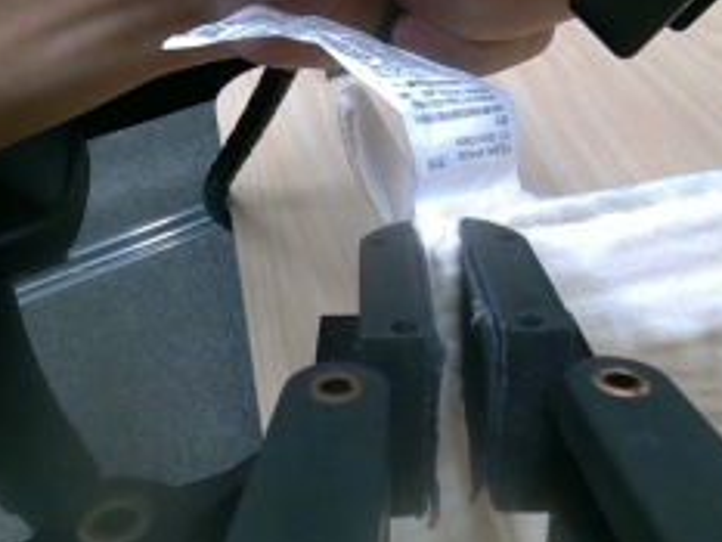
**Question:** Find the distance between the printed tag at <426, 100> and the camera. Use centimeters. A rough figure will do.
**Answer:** 12 centimeters

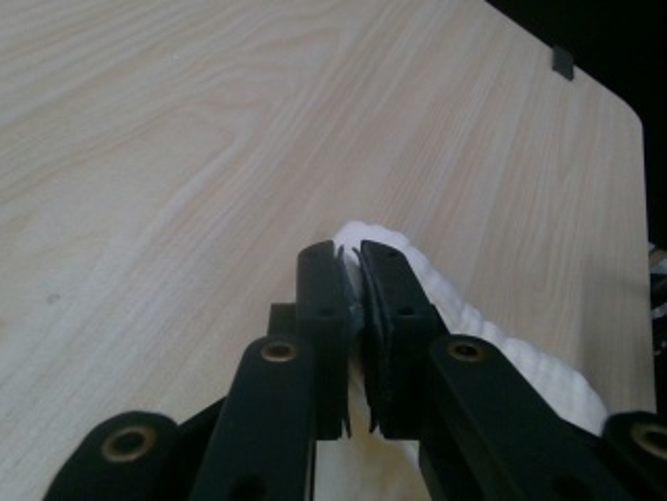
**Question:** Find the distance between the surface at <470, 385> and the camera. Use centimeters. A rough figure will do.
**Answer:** 6 centimeters

